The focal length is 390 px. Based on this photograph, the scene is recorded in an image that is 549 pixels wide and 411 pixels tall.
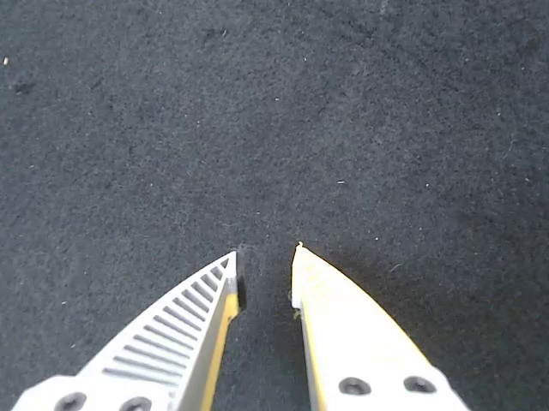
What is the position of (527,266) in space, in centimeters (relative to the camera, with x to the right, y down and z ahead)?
(9.7, 2.4, 14.4)

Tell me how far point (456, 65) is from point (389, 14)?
35 millimetres

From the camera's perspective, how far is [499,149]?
153 millimetres

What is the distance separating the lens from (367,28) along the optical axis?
0.540ft

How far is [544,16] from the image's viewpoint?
162 mm

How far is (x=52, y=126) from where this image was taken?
0.536 ft

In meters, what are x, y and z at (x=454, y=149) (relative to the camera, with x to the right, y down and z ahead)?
(0.074, -0.020, 0.154)

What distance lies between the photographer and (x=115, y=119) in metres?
0.163

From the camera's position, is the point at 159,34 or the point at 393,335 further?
the point at 159,34

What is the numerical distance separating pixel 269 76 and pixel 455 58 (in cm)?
7.7

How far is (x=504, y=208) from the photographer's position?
0.488ft

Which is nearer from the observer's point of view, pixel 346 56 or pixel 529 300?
pixel 529 300

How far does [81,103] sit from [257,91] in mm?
74

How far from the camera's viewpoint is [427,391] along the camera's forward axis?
0.075 m

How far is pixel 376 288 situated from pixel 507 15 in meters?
0.127

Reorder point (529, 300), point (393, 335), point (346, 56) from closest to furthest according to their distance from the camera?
point (393, 335), point (529, 300), point (346, 56)

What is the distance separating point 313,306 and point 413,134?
0.294 feet

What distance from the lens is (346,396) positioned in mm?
72

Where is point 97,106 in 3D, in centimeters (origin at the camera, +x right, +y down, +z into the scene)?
(-7.0, -3.9, 16.4)

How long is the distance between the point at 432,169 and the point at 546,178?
43 millimetres

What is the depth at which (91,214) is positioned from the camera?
0.513 ft

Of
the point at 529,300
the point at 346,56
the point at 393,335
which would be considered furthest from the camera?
the point at 346,56
